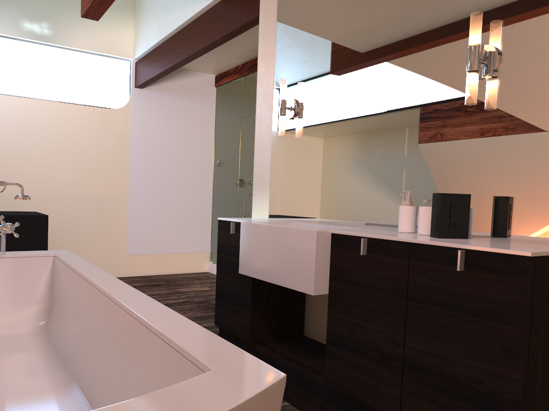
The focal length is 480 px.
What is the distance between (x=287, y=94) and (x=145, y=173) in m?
3.16

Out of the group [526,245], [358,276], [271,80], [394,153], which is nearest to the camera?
[526,245]

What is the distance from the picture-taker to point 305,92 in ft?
8.93

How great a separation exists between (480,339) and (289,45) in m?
2.11

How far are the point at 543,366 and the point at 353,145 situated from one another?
1.35 metres

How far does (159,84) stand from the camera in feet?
18.5

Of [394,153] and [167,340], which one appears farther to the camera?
[394,153]

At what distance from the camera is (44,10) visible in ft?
16.3

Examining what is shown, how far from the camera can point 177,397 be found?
75cm

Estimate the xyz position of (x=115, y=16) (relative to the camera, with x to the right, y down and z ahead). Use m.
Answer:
(-1.79, -2.35, 5.36)

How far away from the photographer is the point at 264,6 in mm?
3159

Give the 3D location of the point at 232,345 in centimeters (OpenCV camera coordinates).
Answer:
(-9, 26, 101)

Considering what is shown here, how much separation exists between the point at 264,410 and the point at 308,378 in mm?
1402

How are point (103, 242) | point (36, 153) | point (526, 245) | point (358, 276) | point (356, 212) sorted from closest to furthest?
point (526, 245) < point (358, 276) < point (356, 212) < point (36, 153) < point (103, 242)

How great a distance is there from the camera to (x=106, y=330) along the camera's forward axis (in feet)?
4.94

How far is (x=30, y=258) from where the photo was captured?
236 cm

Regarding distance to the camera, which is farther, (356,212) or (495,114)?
(356,212)

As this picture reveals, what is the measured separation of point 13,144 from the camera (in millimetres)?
4834

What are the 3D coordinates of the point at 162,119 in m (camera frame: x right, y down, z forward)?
(-1.34, -1.26, 5.68)

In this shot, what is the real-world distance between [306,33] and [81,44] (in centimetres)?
344

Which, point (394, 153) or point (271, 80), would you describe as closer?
point (394, 153)

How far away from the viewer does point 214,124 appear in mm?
6049

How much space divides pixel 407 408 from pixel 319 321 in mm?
1010
